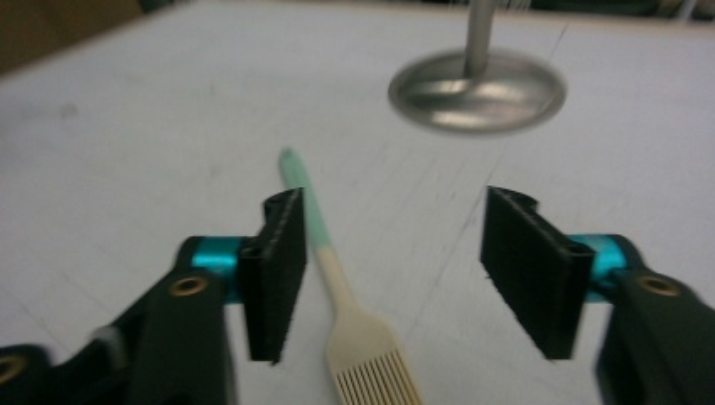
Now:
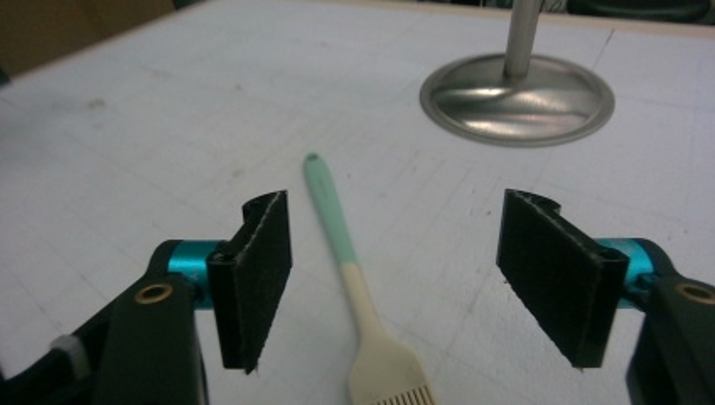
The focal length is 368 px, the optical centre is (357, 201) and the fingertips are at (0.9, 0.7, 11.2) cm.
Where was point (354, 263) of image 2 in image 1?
[329, 247]
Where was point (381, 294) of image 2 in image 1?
[355, 273]
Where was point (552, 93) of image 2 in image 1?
[509, 86]
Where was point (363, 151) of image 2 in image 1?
[335, 145]
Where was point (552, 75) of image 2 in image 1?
[509, 69]
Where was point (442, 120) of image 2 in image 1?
[409, 115]
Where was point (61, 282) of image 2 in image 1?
[43, 282]
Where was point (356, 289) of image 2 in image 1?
[332, 270]
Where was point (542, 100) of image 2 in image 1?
[500, 93]
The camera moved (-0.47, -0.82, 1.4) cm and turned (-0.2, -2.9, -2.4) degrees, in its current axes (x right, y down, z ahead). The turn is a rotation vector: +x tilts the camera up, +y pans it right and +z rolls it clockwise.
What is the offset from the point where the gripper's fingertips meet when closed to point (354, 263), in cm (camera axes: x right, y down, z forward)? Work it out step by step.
In image 1: (329, 247)
Lens distortion: small
Corrected for the turn = (329, 247) rotated by (0.2, 2.9, 2.4) degrees = (346, 245)
Parallax in y = 245 - 263 = -18 px
Pixels from centre = 245 - 201 = 44 px
Depth = (focal length · move down - pixels from centre · move ahead) / parallax = (368 · (-0.82) - 44 · 1.4) / (-18) = (-301.76 - 61.6) / (-18) = -363.36 / (-18) = 20.2 cm
Right of the camera = (x - centre x) · depth / focal length = (354 - 357) · 20.2 / 368 = -0.2 cm
Down from the camera = (y - centre y) · depth / focal length = (263 - 201) · 20.2 / 368 = 3.4 cm
From the fingertips = (right, down, depth) - fingertips = (-0.2, 3.4, 20.2) - (0.9, 0.7, 11.2) = (-1.1, 2.7, 9.0) cm
Between the fingers? no
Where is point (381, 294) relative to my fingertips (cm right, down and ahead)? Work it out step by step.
In image 1: (355, 273)
Lens distortion: small
Corrected for the turn = (355, 273) rotated by (0.2, 2.9, 2.4) degrees = (371, 272)
Parallax in y = 272 - 294 = -22 px
Pixels from centre = 272 - 201 = 71 px
Depth = (focal length · move down - pixels from centre · move ahead) / parallax = (368 · (-0.82) - 71 · 1.4) / (-22) = (-301.76 - 99.4) / (-22) = -401.16 / (-22) = 18.2 cm
Right of the camera = (x - centre x) · depth / focal length = (381 - 357) · 18.2 / 368 = 1.2 cm
Down from the camera = (y - centre y) · depth / focal length = (294 - 201) · 18.2 / 368 = 4.6 cm
From the fingertips = (right, down, depth) - fingertips = (1.2, 4.6, 18.2) - (0.9, 0.7, 11.2) = (0.3, 3.9, 7.0) cm
Between the fingers? no
